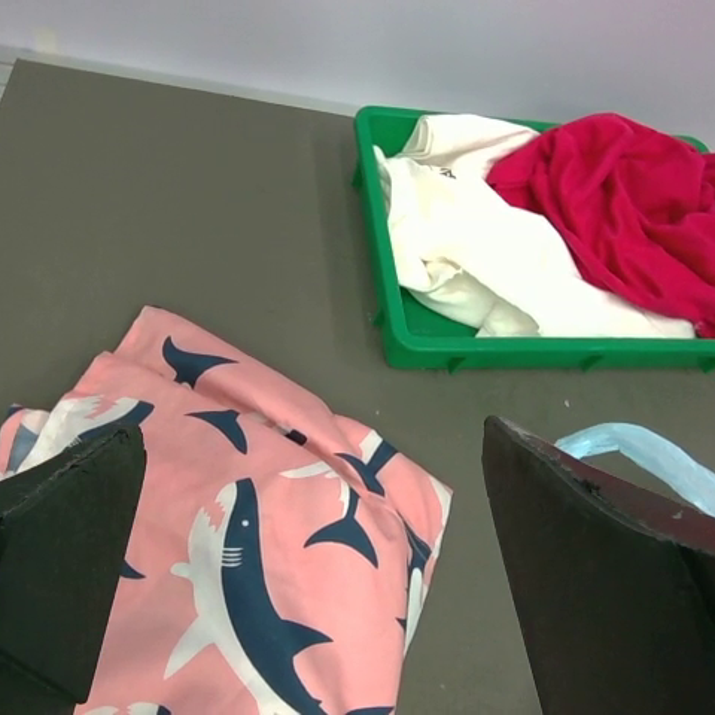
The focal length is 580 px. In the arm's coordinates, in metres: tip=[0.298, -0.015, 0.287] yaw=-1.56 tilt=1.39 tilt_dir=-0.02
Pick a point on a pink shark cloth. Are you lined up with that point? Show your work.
Pink shark cloth: at (280, 557)
Going straight down, the gripper lands at: (245, 572)
Gap right in the picture ≈ 0.020 m
Gap up in the picture ≈ 0.010 m
Picture right, in the arm's axes = (cos(yaw), sin(yaw)) = (cos(-1.56), sin(-1.56)) = (0.011, -1.000)
Picture up, in the arm's axes = (-sin(yaw), cos(yaw)) = (1.000, 0.011)
Move = gap right × picture right + gap up × picture up = 0.020 × (0.011, -1.000) + 0.010 × (1.000, 0.011) = (0.010, -0.020) m
New position = tip + move = (0.298, -0.015) + (0.010, -0.020) = (0.308, -0.035) m
Length of the move = √(0.010² + (-0.020)²) = 0.022 m
Lined up (within 0.02 m)? 0.022 ≥ 0.02, so no
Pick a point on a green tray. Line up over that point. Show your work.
Green tray: at (426, 346)
Going straight down, the gripper lands at: (245, 572)
Gap right in the picture ≈ 0.119 m
Gap up in the picture ≈ 0.158 m
Picture right, in the arm's axes = (cos(yaw), sin(yaw)) = (cos(-1.56), sin(-1.56)) = (0.011, -1.000)
Picture up, in the arm's axes = (-sin(yaw), cos(yaw)) = (1.000, 0.011)
Move = gap right × picture right + gap up × picture up = 0.119 × (0.011, -1.000) + 0.158 × (1.000, 0.011) = (0.159, -0.117) m
New position = tip + move = (0.298, -0.015) + (0.159, -0.117) = (0.457, -0.132) m
Length of the move = √(0.159² + (-0.117)²) = 0.197 m
Already lined up (within 0.02 m)? 0.197 ≥ 0.02, so no
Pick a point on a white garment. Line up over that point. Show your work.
White garment: at (489, 264)
Going straight down, the gripper lands at: (245, 572)
Gap right in the picture ≈ 0.192 m
Gap up in the picture ≈ 0.259 m
Picture right, in the arm's axes = (cos(yaw), sin(yaw)) = (cos(-1.56), sin(-1.56)) = (0.011, -1.000)
Picture up, in the arm's axes = (-sin(yaw), cos(yaw)) = (1.000, 0.011)
Move = gap right × picture right + gap up × picture up = 0.192 × (0.011, -1.000) + 0.259 × (1.000, 0.011) = (0.261, -0.189) m
New position = tip + move = (0.298, -0.015) + (0.261, -0.189) = (0.559, -0.204) m
Length of the move = √(0.261² + (-0.189)²) = 0.322 m
Already lined up (within 0.02 m)? 0.322 ≥ 0.02, so no
